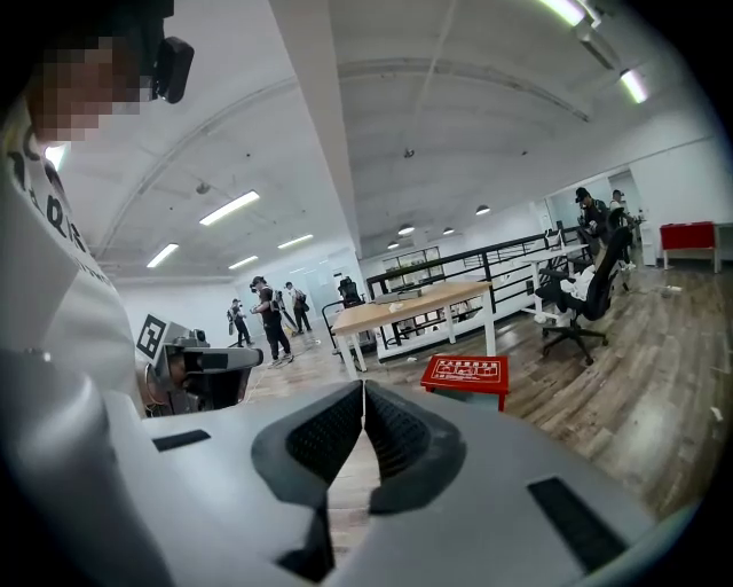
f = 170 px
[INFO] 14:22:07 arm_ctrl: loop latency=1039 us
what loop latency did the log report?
1039 us

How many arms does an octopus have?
An octopus has eight arms.

Is the spot at pixel 323,354 at a shallower depth than the red box located at 467,373? True or false?
False

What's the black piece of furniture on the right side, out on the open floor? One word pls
Chair

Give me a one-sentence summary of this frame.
A fisheye view past a closed gripper into a large white room with several people standing around, some furniture and a black railing.

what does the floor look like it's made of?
Wood or wood-look planks

